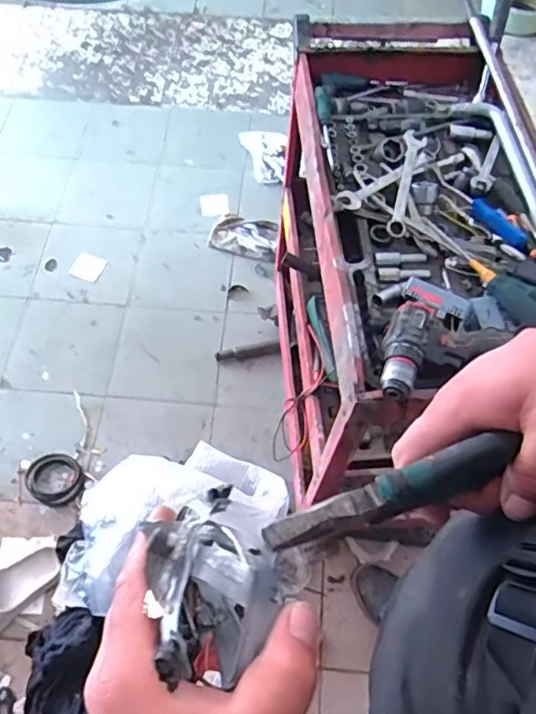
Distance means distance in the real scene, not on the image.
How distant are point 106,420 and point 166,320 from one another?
346mm

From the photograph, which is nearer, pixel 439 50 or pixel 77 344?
pixel 439 50

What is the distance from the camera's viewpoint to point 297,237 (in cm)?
128.9

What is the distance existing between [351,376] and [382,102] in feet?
1.988

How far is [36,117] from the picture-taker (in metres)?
2.061

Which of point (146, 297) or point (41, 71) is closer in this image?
point (146, 297)

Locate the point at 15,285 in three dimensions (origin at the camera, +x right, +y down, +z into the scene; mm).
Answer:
(-766, -218, 1730)

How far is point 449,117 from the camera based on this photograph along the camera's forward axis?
1008 mm

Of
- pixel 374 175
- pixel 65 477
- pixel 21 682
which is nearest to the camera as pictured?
pixel 374 175

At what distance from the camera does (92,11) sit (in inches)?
92.54

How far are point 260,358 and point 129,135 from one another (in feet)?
3.315

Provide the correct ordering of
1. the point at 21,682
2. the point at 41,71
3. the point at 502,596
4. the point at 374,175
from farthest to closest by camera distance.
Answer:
the point at 41,71
the point at 21,682
the point at 374,175
the point at 502,596

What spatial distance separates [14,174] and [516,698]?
6.778 ft

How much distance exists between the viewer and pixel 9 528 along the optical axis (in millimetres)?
1405

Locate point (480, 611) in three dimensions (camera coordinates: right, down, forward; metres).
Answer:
(0.111, 0.133, 0.308)

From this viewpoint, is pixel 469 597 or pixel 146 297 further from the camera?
pixel 146 297

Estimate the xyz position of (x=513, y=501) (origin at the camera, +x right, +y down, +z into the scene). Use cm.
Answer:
(13.9, 8.2, 33.3)

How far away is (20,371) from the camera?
159.5 cm

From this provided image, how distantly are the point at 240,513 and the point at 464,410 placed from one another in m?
1.036

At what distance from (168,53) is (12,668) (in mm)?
2128

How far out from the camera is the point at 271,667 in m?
0.254

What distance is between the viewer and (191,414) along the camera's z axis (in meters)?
1.567

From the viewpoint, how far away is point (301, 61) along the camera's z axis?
3.299ft
